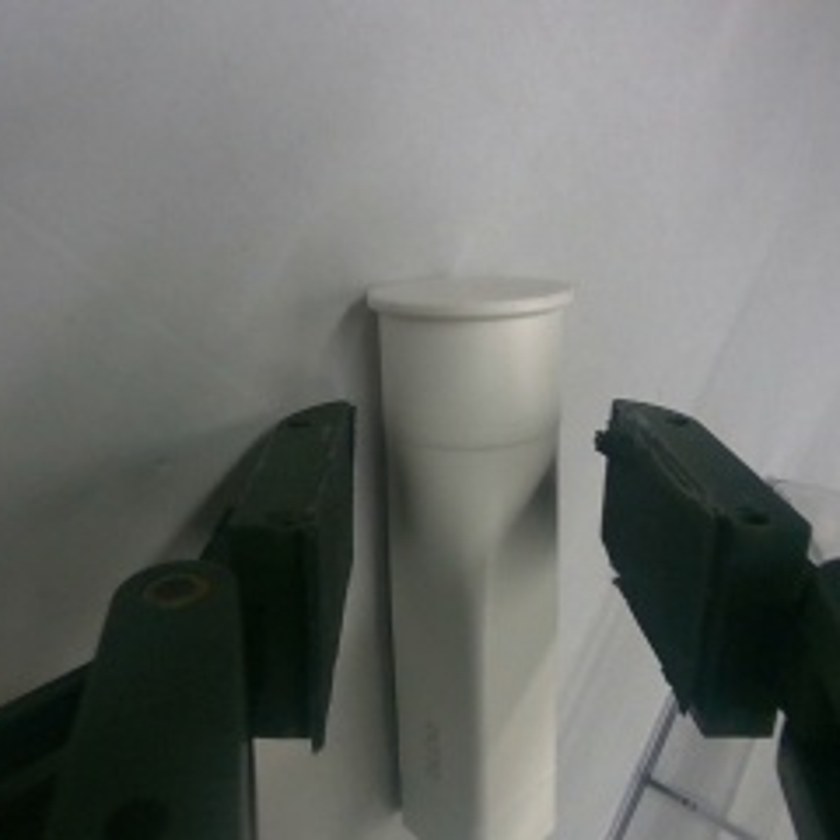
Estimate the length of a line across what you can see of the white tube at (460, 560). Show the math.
True size ≈ 2.1 cm
Endpoints: (390, 560), (558, 560)
Size in pixels = 558 - 390 = 168 px
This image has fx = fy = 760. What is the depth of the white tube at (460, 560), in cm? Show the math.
Distance = focal length · true size / size in pixels = 760 · 2.1 / 168 = 9.5 cm
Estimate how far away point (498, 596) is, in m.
0.091
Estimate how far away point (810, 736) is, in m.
0.066
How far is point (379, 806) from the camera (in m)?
0.125
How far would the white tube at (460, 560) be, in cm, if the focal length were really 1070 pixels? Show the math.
Distance = focal length · true size / size in pixels = 1070 · 2.1 / 168 = 13.4 cm
